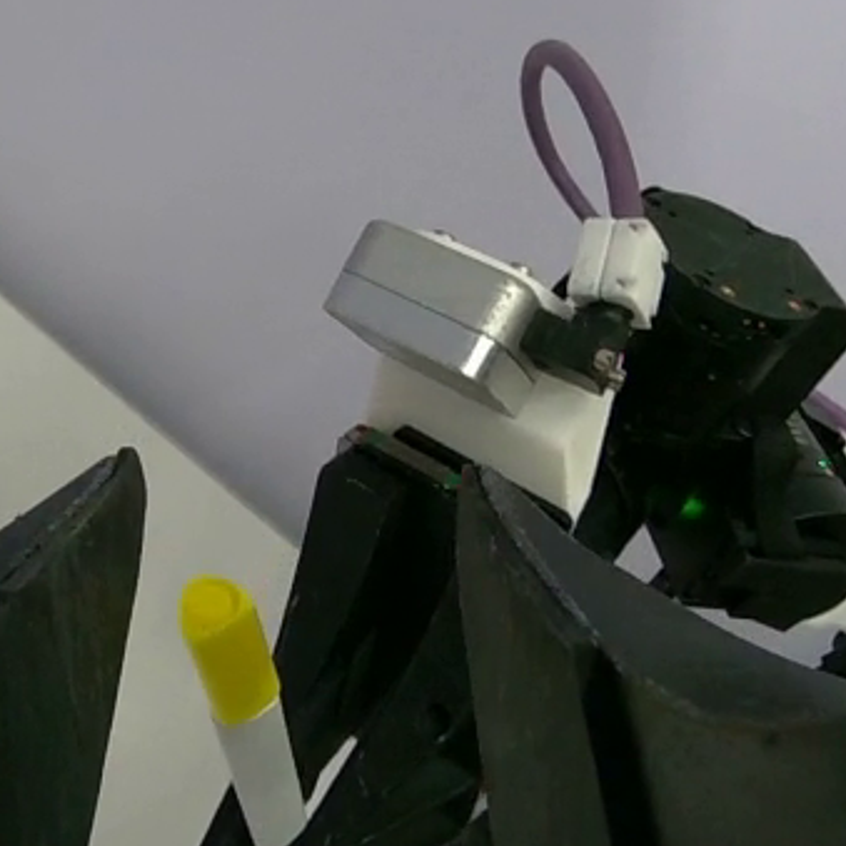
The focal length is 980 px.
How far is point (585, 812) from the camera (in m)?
0.07
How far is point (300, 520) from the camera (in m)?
0.91
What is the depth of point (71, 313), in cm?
88.4
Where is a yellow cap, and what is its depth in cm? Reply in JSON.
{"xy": [223, 632], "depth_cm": 15.6}
